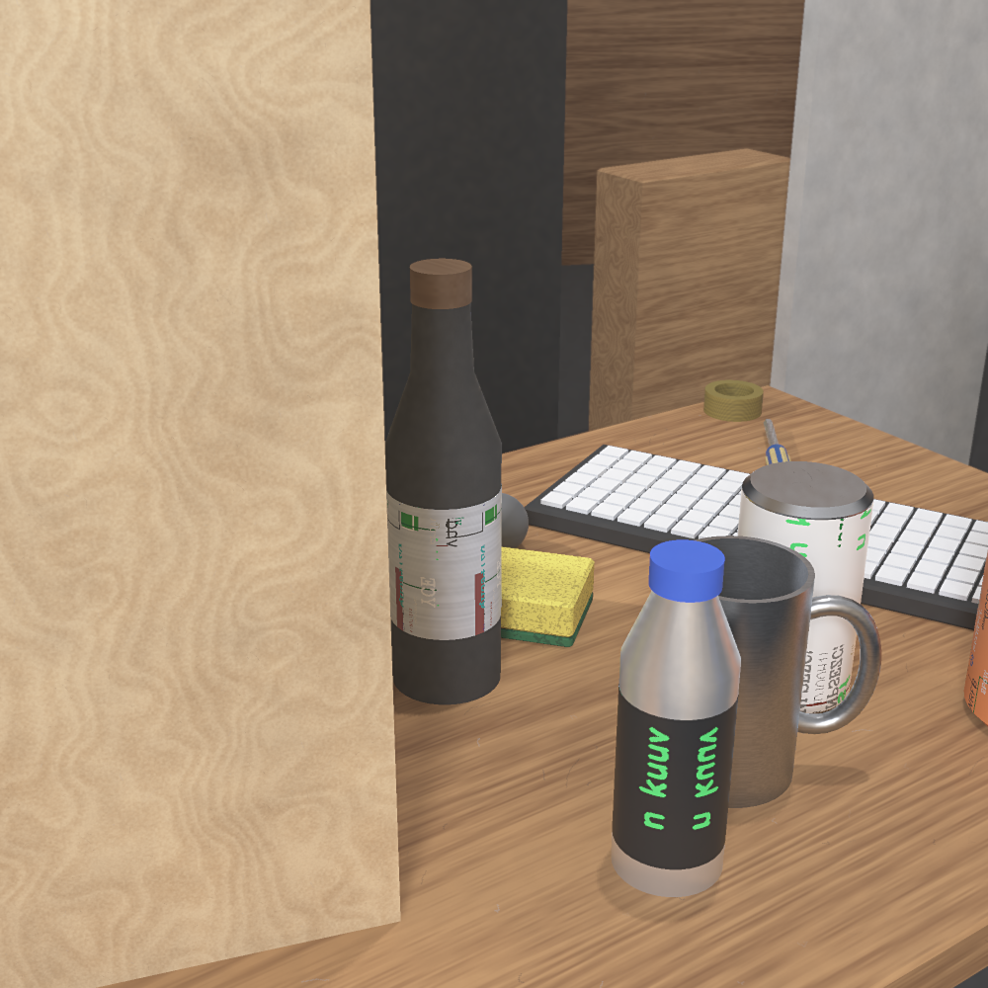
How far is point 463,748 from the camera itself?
691 millimetres

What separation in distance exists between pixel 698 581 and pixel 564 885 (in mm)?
157

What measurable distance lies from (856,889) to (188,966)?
0.29m

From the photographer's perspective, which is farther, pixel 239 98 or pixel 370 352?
pixel 370 352

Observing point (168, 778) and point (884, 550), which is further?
point (884, 550)

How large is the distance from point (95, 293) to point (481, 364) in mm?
980

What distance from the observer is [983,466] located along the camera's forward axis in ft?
8.43

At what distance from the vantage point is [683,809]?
571mm

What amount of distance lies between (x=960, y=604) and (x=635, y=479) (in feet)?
0.81

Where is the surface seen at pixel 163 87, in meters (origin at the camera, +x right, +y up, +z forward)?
(-0.101, 0.124, 0.416)

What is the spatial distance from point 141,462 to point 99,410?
0.077 ft

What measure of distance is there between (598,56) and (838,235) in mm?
1775

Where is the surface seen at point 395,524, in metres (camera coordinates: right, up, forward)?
(-0.050, -0.015, 0.696)

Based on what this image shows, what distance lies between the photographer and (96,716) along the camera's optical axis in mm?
494

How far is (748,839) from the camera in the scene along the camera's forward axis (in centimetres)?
62.6

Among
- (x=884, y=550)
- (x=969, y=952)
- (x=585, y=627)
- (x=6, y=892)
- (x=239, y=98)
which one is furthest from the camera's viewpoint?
(x=884, y=550)

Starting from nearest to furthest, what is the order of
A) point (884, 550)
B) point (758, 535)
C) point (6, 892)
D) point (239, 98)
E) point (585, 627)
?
point (239, 98) < point (6, 892) < point (758, 535) < point (585, 627) < point (884, 550)

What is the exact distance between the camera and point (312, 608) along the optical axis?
0.50m

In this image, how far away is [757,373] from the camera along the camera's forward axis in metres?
2.31

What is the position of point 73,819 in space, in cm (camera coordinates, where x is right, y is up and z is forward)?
(-15.7, -12.1, 50.8)

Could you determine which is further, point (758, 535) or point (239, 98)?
point (758, 535)

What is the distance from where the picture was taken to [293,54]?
42.4 cm

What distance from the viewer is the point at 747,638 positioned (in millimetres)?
608
